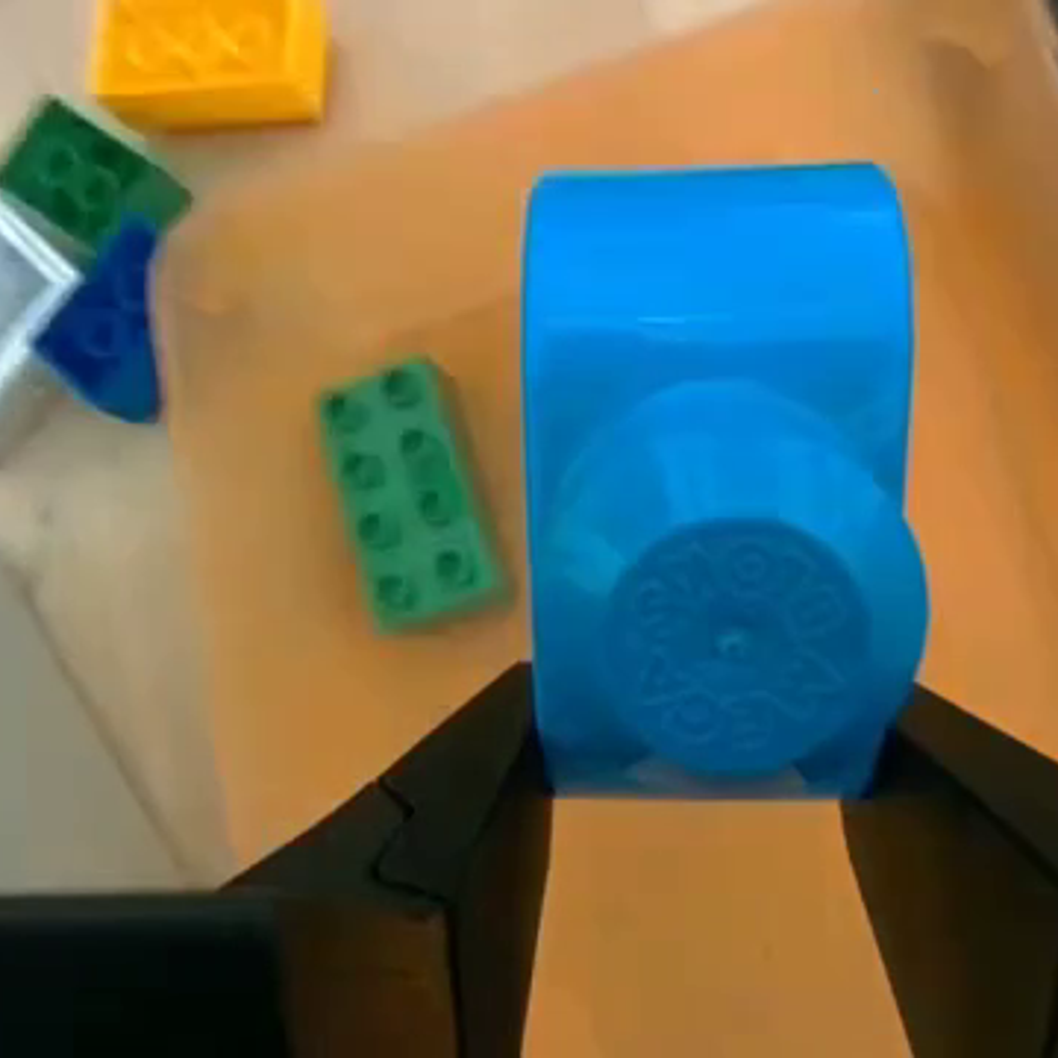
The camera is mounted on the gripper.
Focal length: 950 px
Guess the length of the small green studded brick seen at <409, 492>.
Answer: 6.4 cm.
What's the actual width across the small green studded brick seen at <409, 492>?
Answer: 3.5 cm.
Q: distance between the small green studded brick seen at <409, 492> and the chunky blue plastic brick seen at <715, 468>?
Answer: 16.9 cm.
